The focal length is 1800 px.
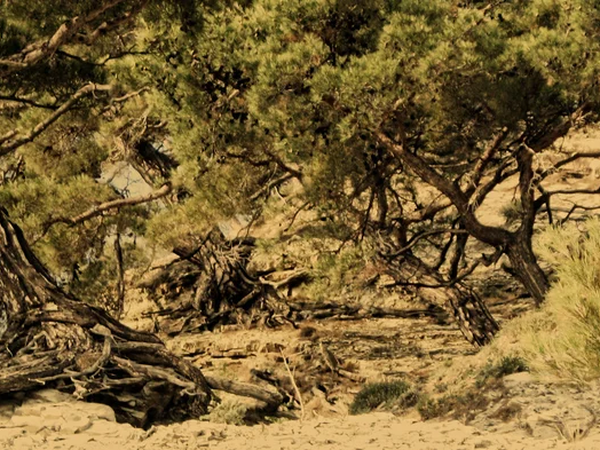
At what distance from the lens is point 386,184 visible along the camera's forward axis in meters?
29.0

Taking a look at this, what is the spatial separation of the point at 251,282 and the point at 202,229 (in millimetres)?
11755

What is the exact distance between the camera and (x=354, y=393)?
29.7 metres

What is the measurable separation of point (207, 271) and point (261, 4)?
728 inches

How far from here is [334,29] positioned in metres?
22.2

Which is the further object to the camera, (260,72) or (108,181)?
(108,181)

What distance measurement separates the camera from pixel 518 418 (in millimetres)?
16431

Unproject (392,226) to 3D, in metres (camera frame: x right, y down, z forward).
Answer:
(1.56, 0.02, 30.42)

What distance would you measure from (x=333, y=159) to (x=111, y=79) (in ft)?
11.6

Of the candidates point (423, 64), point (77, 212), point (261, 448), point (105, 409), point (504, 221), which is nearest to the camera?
point (261, 448)

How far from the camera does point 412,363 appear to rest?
104ft

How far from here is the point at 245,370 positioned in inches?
1304

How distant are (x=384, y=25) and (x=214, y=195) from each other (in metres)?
5.30

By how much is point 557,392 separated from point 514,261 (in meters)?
9.57

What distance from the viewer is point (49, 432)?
1516cm

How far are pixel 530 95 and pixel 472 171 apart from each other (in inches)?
194

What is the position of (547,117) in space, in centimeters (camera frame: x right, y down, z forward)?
(342, -148, 2477)

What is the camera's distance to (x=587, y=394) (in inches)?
652

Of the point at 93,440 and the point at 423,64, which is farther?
the point at 423,64

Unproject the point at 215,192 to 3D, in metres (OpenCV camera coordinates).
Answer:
(-1.21, -0.46, 25.85)

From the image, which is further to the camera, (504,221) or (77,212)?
(504,221)

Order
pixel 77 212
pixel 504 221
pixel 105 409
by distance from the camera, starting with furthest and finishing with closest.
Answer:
1. pixel 504 221
2. pixel 77 212
3. pixel 105 409

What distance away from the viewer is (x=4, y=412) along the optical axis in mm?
16978
